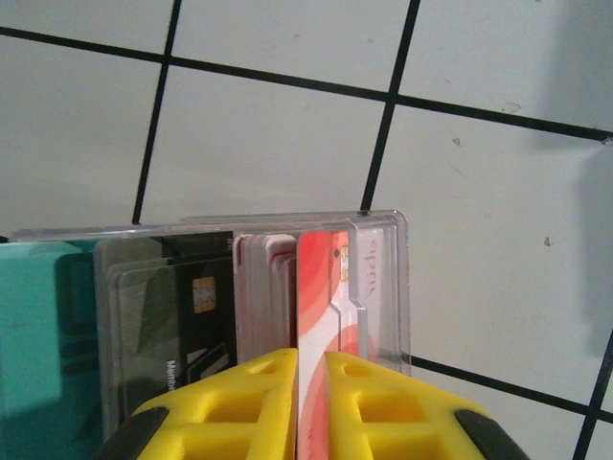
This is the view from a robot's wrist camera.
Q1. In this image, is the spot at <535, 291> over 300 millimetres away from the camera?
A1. no

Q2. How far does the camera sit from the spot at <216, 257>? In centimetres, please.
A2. about 12.5 centimetres

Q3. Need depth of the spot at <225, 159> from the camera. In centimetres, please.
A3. about 16.3 centimetres

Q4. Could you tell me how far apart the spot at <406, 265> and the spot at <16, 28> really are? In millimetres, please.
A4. about 212 millimetres

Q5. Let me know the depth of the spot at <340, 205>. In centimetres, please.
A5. about 15.4 centimetres

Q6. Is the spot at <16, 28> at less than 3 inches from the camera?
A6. no

